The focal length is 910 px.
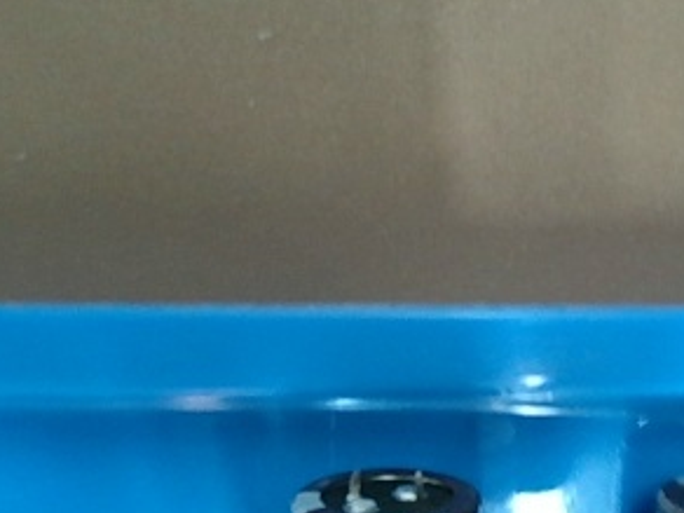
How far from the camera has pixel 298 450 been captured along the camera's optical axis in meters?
0.17

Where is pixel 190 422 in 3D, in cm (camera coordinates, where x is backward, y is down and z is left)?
(-17.6, 3.2, 2.9)

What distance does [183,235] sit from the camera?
0.17 meters

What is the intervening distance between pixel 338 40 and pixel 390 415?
0.230ft

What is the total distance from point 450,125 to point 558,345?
5.1 centimetres

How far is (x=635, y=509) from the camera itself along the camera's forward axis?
171 millimetres

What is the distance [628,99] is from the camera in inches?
6.49

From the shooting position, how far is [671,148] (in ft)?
0.54

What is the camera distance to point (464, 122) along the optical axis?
0.550 feet

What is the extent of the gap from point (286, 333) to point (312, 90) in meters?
0.05

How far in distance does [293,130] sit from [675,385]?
0.268 ft

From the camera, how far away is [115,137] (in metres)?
0.17

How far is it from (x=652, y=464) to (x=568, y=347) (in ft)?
0.17

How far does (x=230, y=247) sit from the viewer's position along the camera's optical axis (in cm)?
17.3

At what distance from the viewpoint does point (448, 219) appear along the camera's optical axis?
0.17m

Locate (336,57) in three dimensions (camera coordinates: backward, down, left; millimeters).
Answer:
(-168, -36, 1)

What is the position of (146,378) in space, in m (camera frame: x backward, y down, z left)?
(-0.139, 0.018, 0.029)

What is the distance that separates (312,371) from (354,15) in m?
0.07
